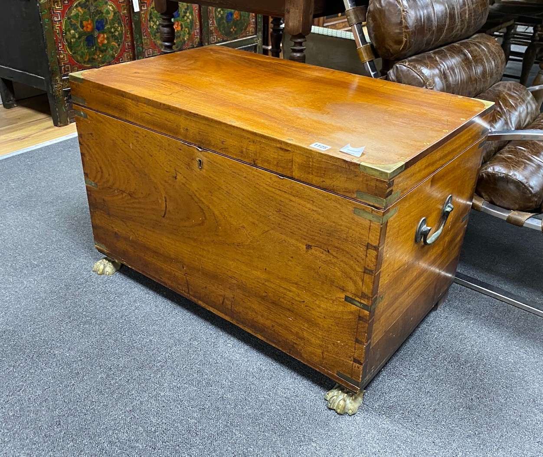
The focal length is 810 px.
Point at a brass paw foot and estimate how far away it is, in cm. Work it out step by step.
Position in the image: (344, 400)
Edges: (324, 396), (361, 403)
Apparent size = sqrt((361 - 324)**2 + (403 - 396)**2) = 38 px
Real size ~ 8.6 cm
Depth = focal length * real size / apparent size = 810 * 8.6 / 38 = 183.3 cm
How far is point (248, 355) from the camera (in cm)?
200.4
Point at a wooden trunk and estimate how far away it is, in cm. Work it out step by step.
Position in the image: (282, 194)
Edges: (76, 119), (458, 256)
Apparent size = sqrt((458 - 76)**2 + (256 - 119)**2) = 406 px
Real size ~ 92.5 cm
Depth = focal length * real size / apparent size = 810 * 92.5 / 406 = 184.5 cm
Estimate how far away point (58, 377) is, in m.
1.919
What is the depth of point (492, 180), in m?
2.064
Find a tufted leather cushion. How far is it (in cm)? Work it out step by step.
Position in the image: (454, 67)
Edges: (388, 77), (504, 60)
Apparent size = sqrt((504 - 388)**2 + (77 - 60)**2) = 117 px
Real size ~ 33.6 cm
Depth = focal length * real size / apparent size = 810 * 33.6 / 117 = 232.6 cm
